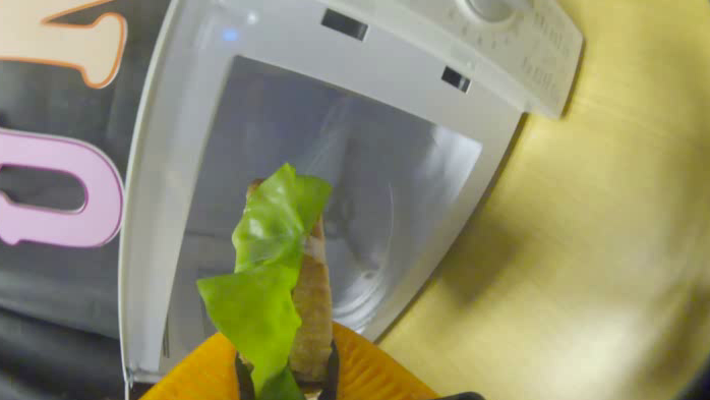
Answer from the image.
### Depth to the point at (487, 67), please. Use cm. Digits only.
15.0

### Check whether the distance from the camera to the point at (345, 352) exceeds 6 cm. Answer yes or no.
yes

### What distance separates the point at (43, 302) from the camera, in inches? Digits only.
15.2

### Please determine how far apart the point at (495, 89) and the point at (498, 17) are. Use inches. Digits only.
2.6

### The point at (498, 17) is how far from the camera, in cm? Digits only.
12.1

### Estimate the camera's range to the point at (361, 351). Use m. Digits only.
0.112

